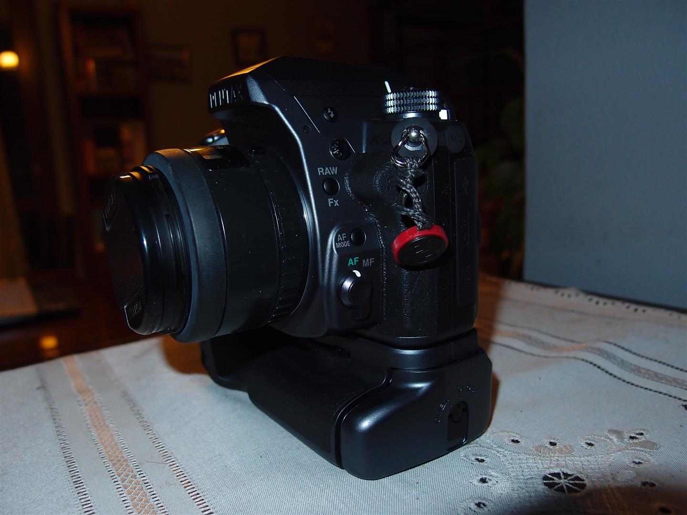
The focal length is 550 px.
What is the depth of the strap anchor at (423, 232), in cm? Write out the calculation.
Endpoints: (420, 127), (420, 267)
Actual size ~ 4.3 cm
Size in the image = 267 - 127 = 140 px
Depth = focal length * actual size / size in the image = 550 * 4.3 / 140 = 16.9 cm
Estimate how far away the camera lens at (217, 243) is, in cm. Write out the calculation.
Endpoints: (103, 240), (307, 240)
Actual size ~ 7.0 cm
Size in the image = 307 - 103 = 204 px
Depth = focal length * actual size / size in the image = 550 * 7.0 / 204 = 18.9 cm
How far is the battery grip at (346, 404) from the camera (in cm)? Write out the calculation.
Endpoints: (203, 366), (492, 369)
Actual size ~ 12.7 cm
Size in the image = sqrt((492 - 203)**2 + (369 - 366)**2) = 289 px
Depth = focal length * actual size / size in the image = 550 * 12.7 / 289 = 24.2 cm
